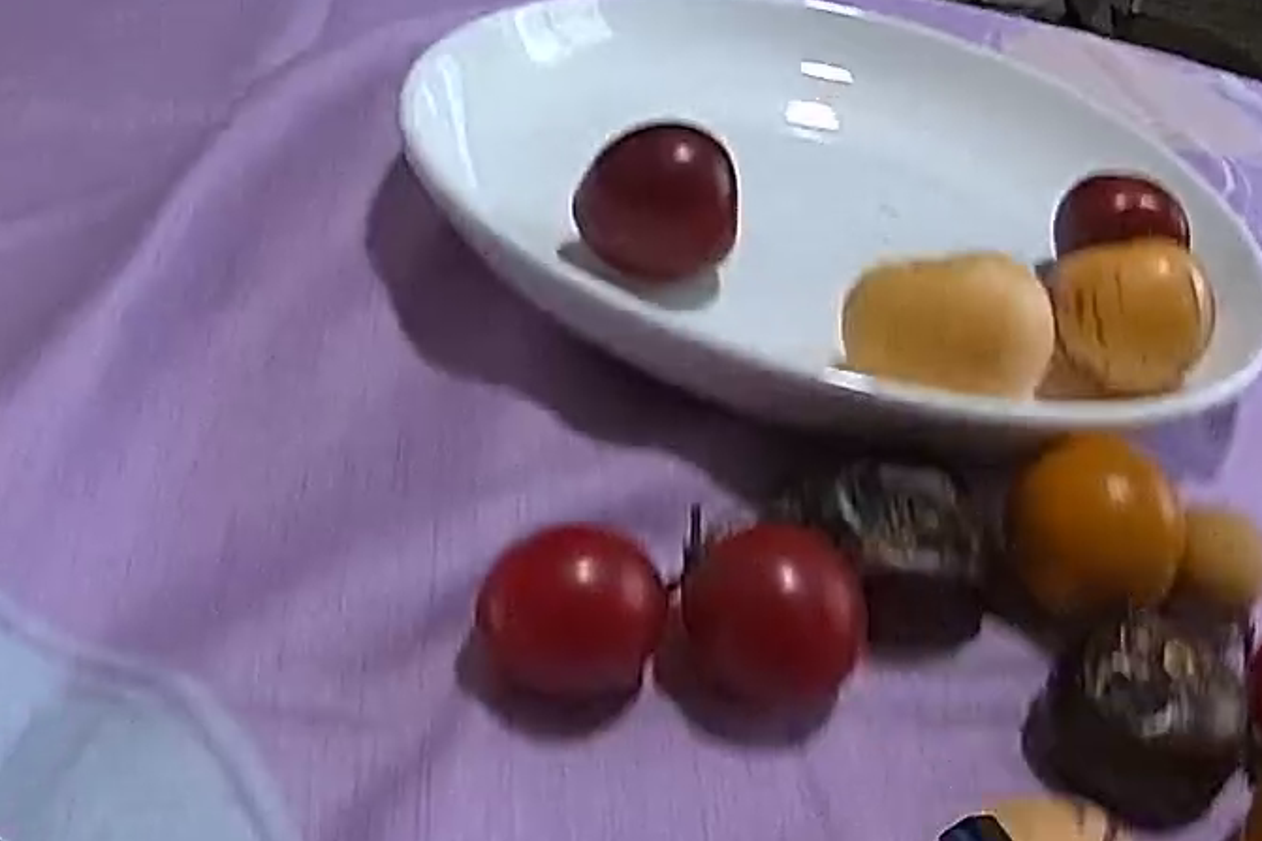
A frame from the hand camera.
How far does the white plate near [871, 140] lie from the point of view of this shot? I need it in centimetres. around 37.5 cm
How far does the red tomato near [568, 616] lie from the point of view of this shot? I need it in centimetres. around 18.6 cm
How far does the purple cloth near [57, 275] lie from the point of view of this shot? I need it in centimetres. around 30.0 cm
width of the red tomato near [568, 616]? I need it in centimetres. around 3.2 cm
